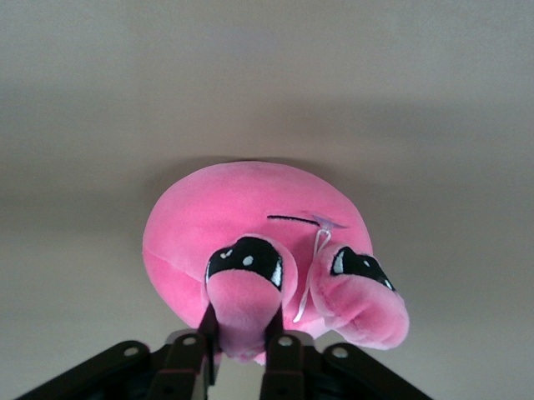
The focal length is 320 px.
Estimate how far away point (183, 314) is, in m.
0.222
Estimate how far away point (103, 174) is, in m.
0.295
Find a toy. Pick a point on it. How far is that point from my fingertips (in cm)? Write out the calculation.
Where the fingertips would meet: at (247, 318), depth: about 16.4 cm
Toy: at (247, 237), depth: about 16.6 cm
Forward = object depth - fingertip depth = 16.6 - 16.4 = 0.2 cm
Right of the fingertips: about 0.0 cm
Down from the fingertips: about -4.1 cm
Total distance = sqrt(forward^2 + right^2 + down^2) = sqrt(0.2^2 + 0.0^2 + (-4.1)^2) = 4.1 cm
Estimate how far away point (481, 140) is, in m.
0.308
